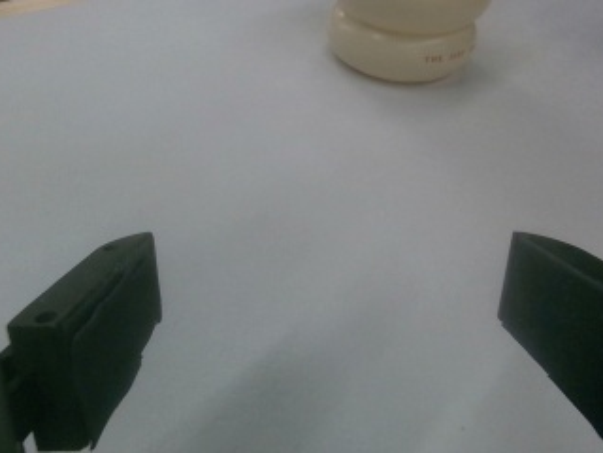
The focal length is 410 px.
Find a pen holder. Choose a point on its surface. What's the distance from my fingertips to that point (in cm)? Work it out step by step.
Where the fingertips would meet: at (323, 253), depth ≈ 11.4 cm
Pen holder: at (406, 46), depth ≈ 25.2 cm
Ahead = object depth − fingertip depth = 25.2 − 11.4 = 13.8 cm
Right of the fingertips ≈ 6.3 cm
Down from the fingertips ≈ -11.9 cm
Straight-line distance = √(ahead² + right² + down²) = √(13.8² + 6.3² + (-11.9)²) = 19.3 cm
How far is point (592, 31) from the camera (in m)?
0.350
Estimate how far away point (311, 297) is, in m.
0.162
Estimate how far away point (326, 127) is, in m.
0.240
